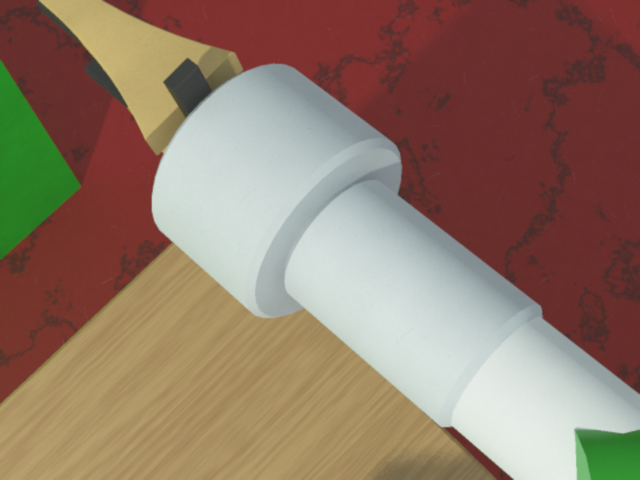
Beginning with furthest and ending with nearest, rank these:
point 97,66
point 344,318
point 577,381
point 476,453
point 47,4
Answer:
point 476,453
point 97,66
point 47,4
point 344,318
point 577,381

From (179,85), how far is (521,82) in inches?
44.06

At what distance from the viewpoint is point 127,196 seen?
1.387 meters

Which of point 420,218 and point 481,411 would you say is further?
point 420,218

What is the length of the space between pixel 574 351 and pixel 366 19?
1.151m

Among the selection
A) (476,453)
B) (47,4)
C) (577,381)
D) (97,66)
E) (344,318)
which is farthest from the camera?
(476,453)

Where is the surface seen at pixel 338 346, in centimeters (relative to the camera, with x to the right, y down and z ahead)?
(1.0, 5.6, 59.3)

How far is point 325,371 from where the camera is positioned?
23.21 inches

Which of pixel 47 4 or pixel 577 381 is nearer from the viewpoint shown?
pixel 577 381

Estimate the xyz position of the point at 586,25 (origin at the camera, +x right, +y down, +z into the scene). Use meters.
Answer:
(0.345, -0.278, 1.455)

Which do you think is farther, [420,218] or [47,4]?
[47,4]

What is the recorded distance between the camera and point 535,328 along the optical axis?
1.139 ft

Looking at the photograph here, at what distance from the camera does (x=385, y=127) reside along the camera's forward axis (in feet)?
4.642

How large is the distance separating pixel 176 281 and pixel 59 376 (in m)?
0.078

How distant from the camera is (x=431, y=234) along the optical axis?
366 mm

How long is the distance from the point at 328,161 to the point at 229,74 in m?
0.058

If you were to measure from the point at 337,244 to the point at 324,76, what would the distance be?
108.8 centimetres

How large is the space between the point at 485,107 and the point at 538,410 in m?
1.123

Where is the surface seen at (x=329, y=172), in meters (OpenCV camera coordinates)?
(0.003, -0.022, 0.362)

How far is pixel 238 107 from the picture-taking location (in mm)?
375

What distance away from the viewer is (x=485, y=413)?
1.117 ft

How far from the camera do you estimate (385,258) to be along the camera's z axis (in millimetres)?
357

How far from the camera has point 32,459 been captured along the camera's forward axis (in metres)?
0.576
